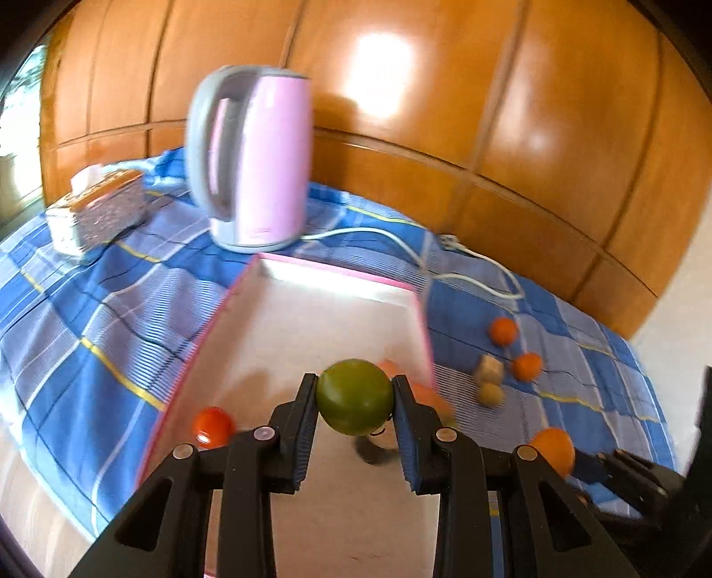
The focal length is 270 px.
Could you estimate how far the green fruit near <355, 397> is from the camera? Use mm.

100mm from the camera.

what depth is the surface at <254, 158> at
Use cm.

That's 26.0cm.

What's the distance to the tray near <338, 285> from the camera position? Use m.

About 0.310m.

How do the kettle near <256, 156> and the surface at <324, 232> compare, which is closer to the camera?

The kettle near <256, 156> is closer to the camera.

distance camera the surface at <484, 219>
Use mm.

Roughly 474mm.

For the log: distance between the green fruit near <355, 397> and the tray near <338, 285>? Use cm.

Best guess: 21.9cm.

